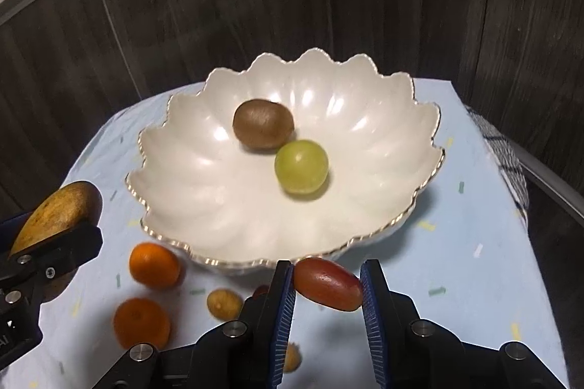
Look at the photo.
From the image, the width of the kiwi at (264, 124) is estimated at 6cm.
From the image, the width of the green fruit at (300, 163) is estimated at 5cm.
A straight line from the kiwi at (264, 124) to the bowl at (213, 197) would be 9cm long.
